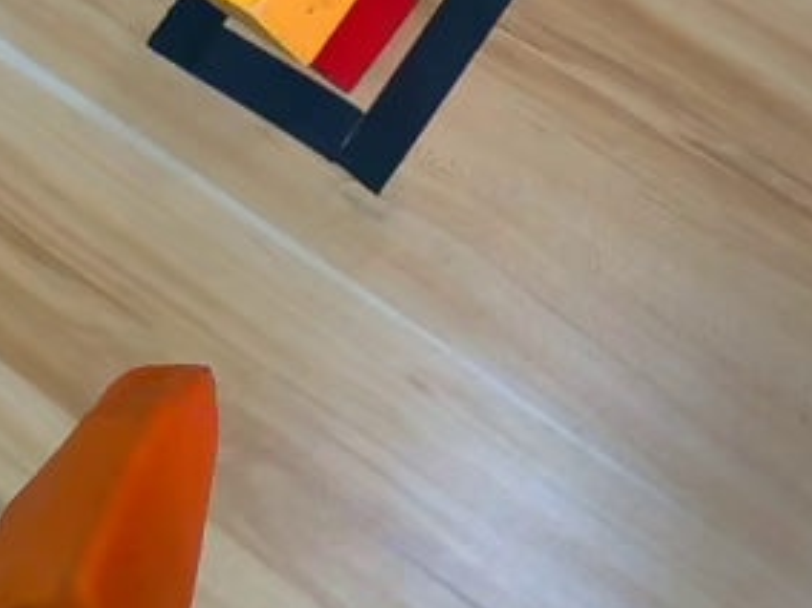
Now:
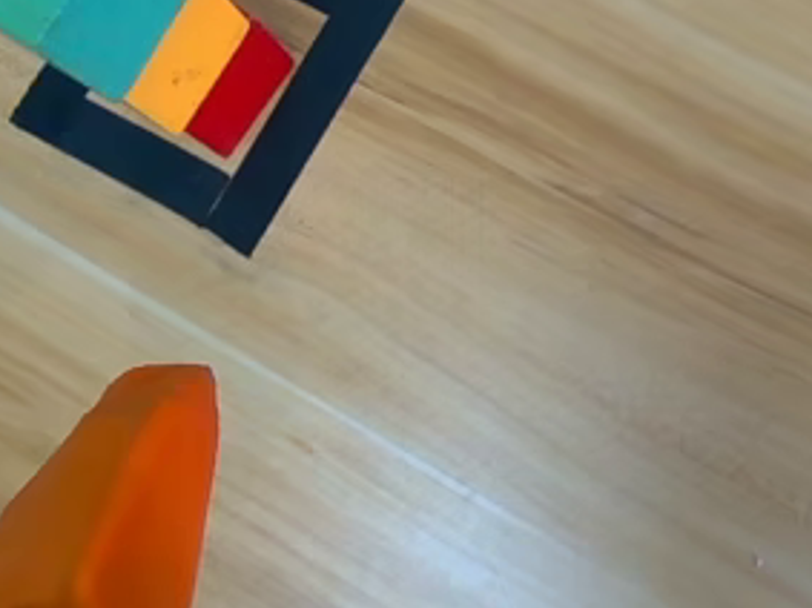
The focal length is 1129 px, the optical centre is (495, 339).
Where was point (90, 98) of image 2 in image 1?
[228, 26]
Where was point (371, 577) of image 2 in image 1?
[481, 520]
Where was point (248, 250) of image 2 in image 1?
[377, 188]
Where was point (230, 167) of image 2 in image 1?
[363, 103]
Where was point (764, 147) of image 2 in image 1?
out of view
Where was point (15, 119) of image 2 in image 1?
[153, 43]
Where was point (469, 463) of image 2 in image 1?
[586, 414]
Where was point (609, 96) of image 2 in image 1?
[753, 54]
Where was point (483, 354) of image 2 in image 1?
[607, 306]
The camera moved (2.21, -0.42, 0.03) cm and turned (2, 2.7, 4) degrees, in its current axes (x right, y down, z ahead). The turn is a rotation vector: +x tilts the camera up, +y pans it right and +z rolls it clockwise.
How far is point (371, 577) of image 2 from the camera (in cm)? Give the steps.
Match in image 1: (481, 520)
Lens distortion: small
With the camera's turn undone = (481, 520) rotated by (-2, -2.7, -4) degrees = (442, 563)
Parallax in x = 442 − 371 = 71 px
Pixels from centre = 442 − 495 = -53 px
Depth = (focal length × move right − pixels from centre × move ahead) ÷ parallax = (1129 × 2.21 − (-53) × 0.03) ÷ 71 = (2495.09 − (-1.59)) ÷ 71 = 2496.68 ÷ 71 = 35.2 cm
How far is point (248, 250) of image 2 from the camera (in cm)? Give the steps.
Match in image 1: (377, 188)
Lens distortion: small
With the camera's turn undone = (377, 188) rotated by (-2, -2.7, -4) degrees = (315, 238)
Parallax in x = 315 − 248 = 67 px
Pixels from centre = 315 − 495 = -180 px
Depth = (focal length × move right − pixels from centre × move ahead) ÷ parallax = (1129 × 2.21 − (-180) × 0.03) ÷ 67 = (2495.09 − (-5.4)) ÷ 67 = 2500.49 ÷ 67 = 37.3 cm
